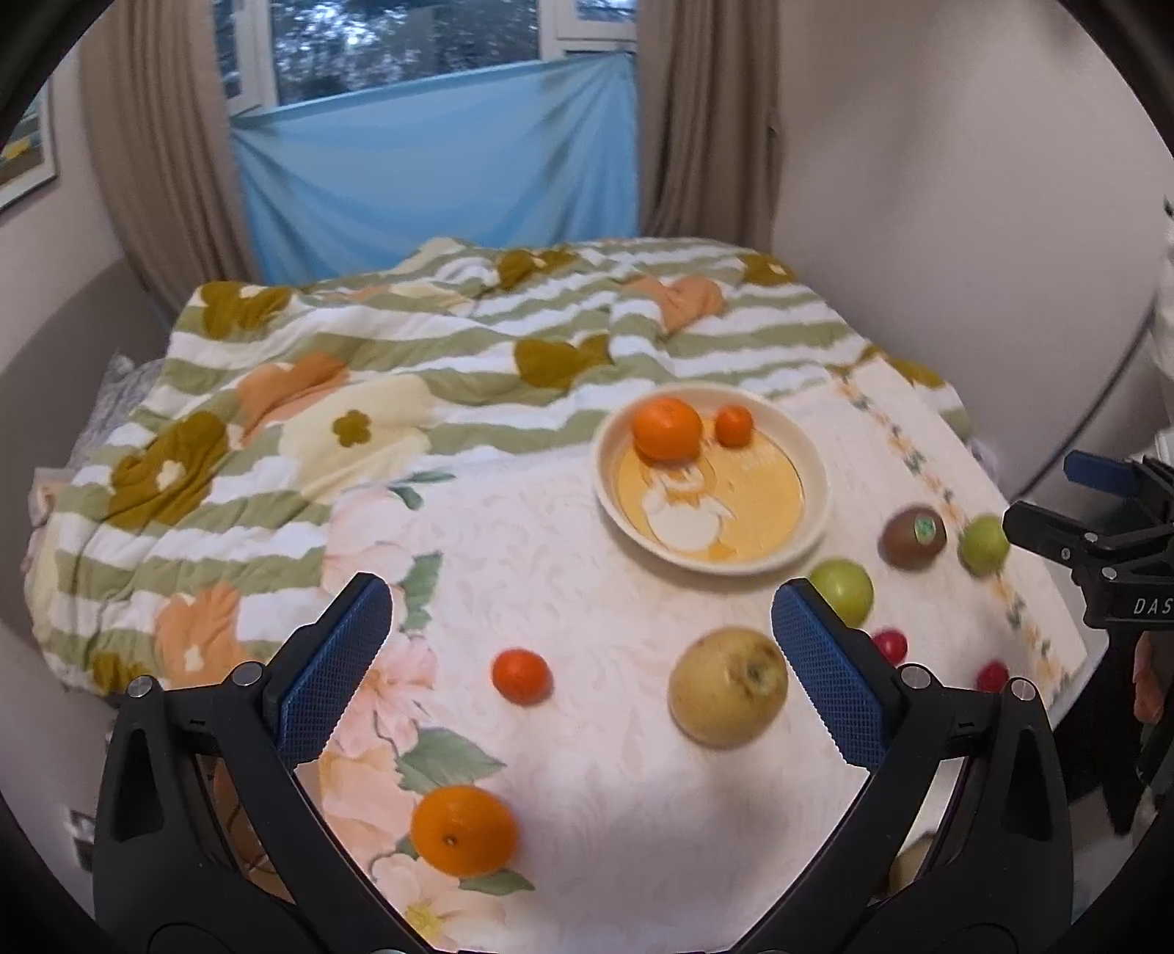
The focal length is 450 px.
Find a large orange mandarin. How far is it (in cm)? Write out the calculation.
Position in the image: (666, 428)
Opposite edges: (632, 430), (702, 430)
Apparent size = 702 − 632 = 70 px
Actual size ≈ 5.9 cm
Distance from the camera = focal length × actual size / apparent size = 450 × 5.9 / 70 = 37.9 cm
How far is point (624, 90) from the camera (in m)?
1.135
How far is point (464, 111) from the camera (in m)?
1.078
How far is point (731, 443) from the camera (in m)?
0.390
